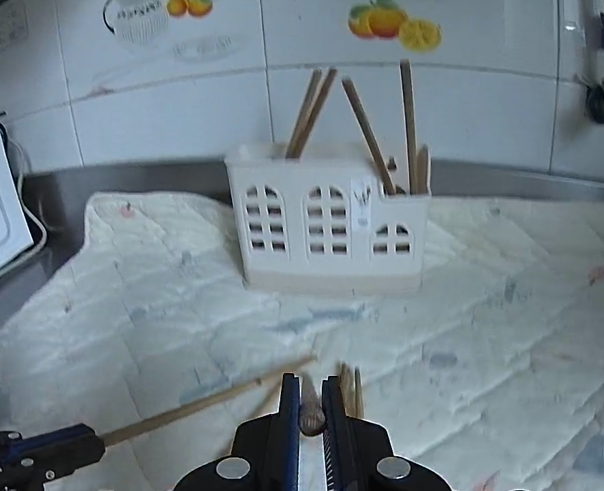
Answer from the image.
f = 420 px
Does the camera see the spot at column 575, row 407 from a shorter distance than the spot at column 20, row 456? no
Is the spot at column 454, row 428 or is the spot at column 245, row 50 the farther one from the camera? the spot at column 245, row 50
What's the camera depth reading for the spot at column 311, row 31? 43.0cm
what is distance of the spot at column 394, row 213 to the camera 38.5cm
Does the spot at column 369, row 187 sit beyond the 20cm mark from the camera? yes
How far apart, point to point, are the spot at column 454, row 428 and the spot at column 20, row 456? 27.6cm
